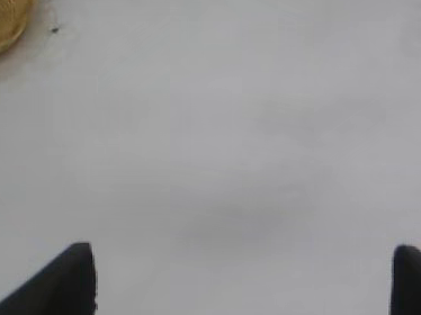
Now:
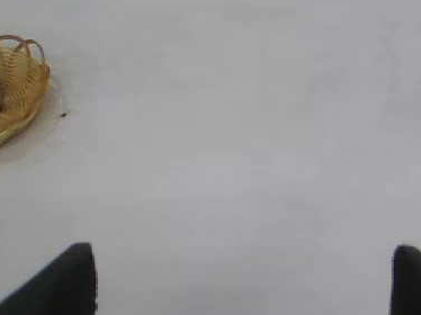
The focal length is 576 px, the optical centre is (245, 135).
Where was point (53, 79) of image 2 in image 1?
out of view
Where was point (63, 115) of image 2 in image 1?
[54, 30]
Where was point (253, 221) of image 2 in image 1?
[260, 154]
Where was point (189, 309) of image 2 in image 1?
[192, 246]
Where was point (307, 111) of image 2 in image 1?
[321, 32]
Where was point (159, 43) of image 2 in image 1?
out of view
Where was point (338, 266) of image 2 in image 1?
[348, 204]
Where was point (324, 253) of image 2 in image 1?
[334, 190]
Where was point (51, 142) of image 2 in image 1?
[42, 61]
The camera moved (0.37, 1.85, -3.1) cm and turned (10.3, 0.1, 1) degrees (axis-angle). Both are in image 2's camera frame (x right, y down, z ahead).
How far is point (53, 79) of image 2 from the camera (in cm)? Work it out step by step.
In image 1: out of view, so can't triangulate
Depth ≈ 48.7 cm
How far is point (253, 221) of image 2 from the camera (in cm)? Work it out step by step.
In image 1: (260, 154)
Lens distortion: small
Corrected for the turn = (260, 154) rotated by (-10.3, -0.1, -1) degrees = (261, 259)
Shift in y = 259 − 221 = 38 px
Pixels from centre = 259 − 135 = 124 px
Depth = (focal length × move down − pixels from centre × move ahead) / shift = (576 × 1.85 − 124 × (-3.1)) / 38 = (1065.6 − (-384.4)) / 38 = 1450 / 38 = 38.2 cm
